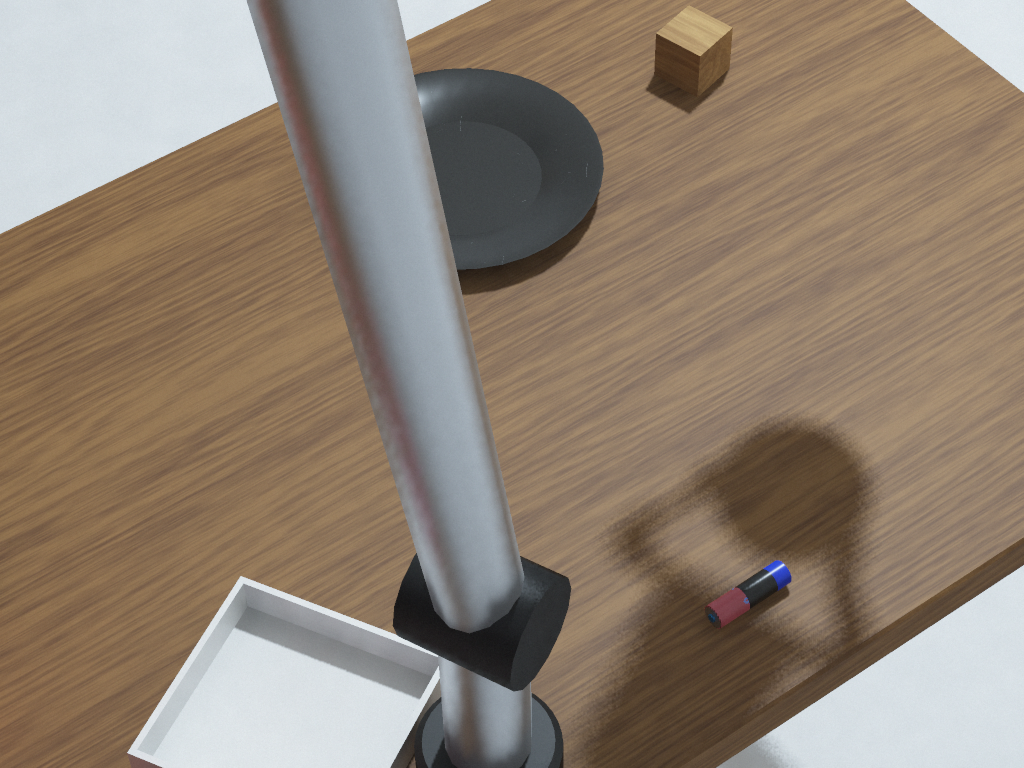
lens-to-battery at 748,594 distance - 119.1 cm
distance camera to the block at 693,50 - 143.7 cm
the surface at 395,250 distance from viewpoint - 73.7 cm
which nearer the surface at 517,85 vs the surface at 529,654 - the surface at 529,654
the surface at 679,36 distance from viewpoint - 144.6 cm
